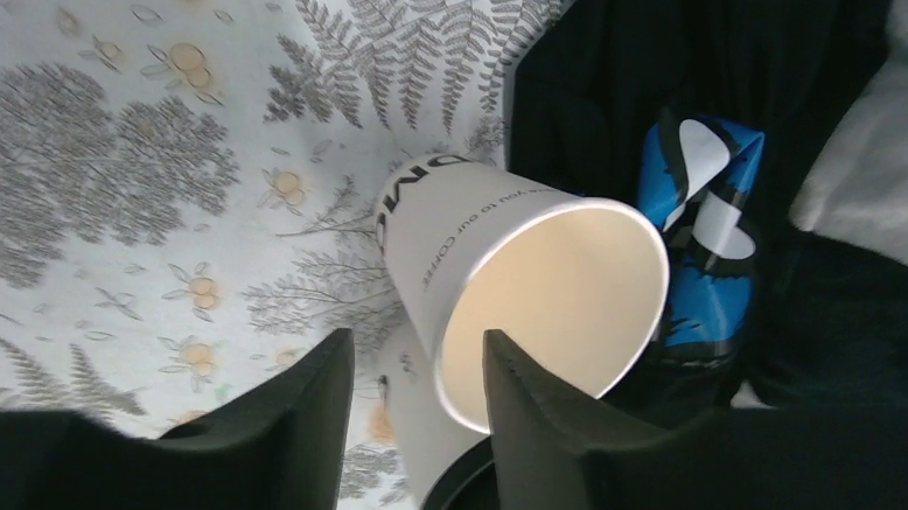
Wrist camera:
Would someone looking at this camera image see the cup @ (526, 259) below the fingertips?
No.
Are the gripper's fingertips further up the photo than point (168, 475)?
Yes.
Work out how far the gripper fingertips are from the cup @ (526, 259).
From the fingertips, the distance to the cup @ (526, 259) comes to 0.09 m.
